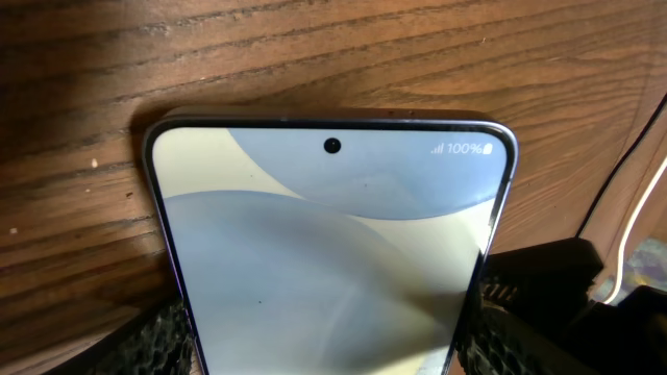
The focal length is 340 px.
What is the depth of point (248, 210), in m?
0.075
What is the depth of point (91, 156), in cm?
7.0
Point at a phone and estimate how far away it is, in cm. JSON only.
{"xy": [334, 240], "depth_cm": 7.9}
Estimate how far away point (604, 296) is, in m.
0.548
